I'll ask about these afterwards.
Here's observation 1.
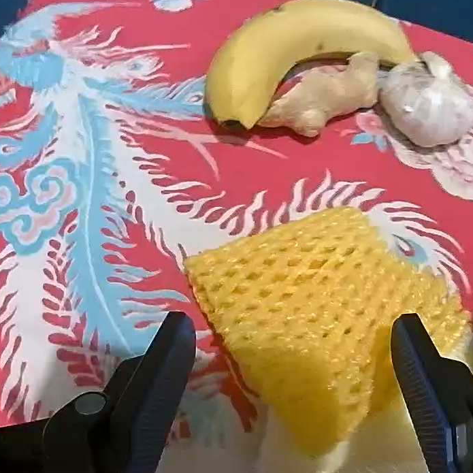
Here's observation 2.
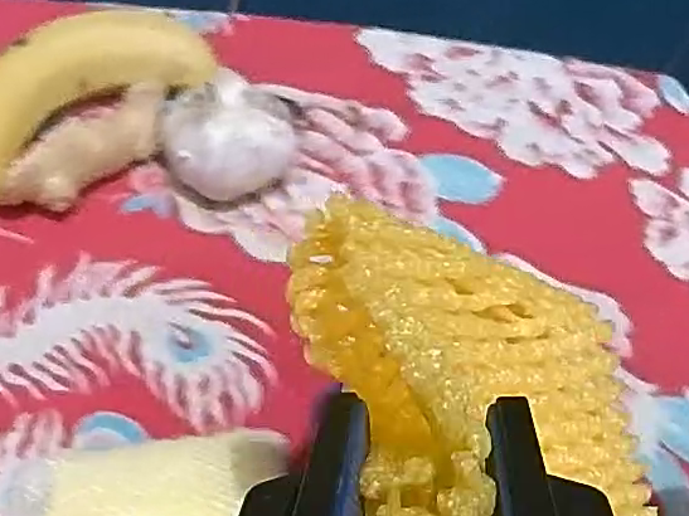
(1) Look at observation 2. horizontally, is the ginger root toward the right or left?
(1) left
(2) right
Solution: 1
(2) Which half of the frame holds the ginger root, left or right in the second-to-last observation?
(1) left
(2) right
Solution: 2
